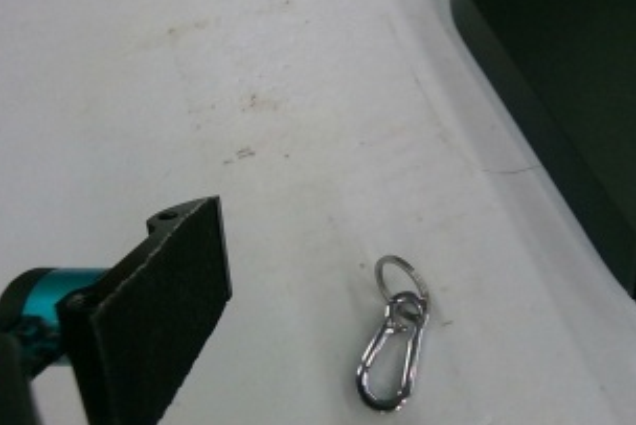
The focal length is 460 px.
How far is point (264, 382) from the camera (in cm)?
18.3
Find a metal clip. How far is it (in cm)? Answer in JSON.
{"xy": [406, 312], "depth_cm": 19.1}
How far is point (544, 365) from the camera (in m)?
0.188
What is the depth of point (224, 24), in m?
0.267
